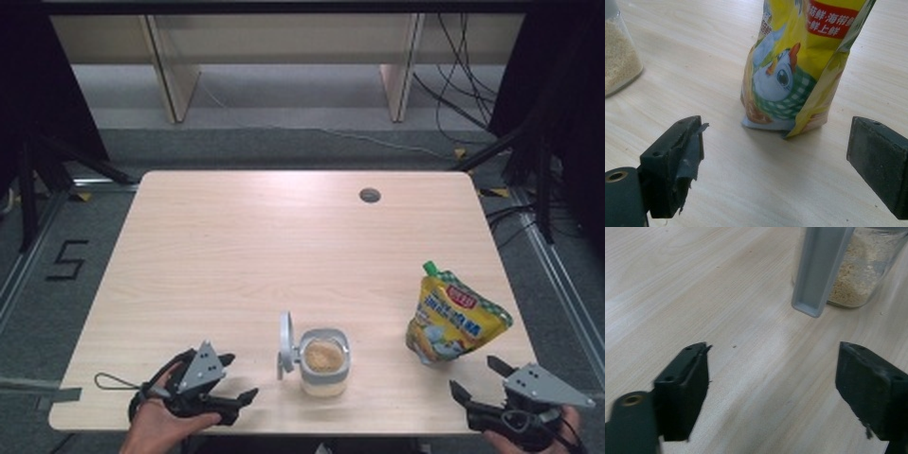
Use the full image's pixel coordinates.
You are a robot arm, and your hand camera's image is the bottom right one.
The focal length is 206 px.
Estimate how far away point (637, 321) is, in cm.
17.2
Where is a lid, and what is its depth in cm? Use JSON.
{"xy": [821, 270], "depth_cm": 11.9}
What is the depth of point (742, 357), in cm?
15.2
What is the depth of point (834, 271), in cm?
11.3
